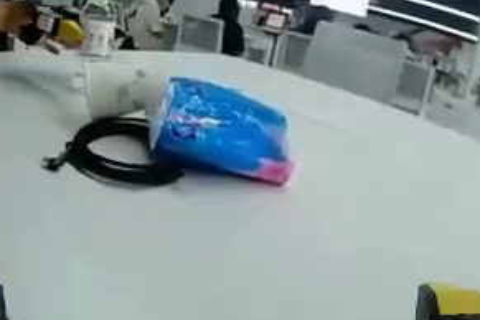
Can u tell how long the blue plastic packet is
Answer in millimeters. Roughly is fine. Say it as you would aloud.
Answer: one hundred thirty-two millimetres
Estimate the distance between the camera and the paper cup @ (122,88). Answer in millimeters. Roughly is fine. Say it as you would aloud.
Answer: three hundred seventy-one millimetres
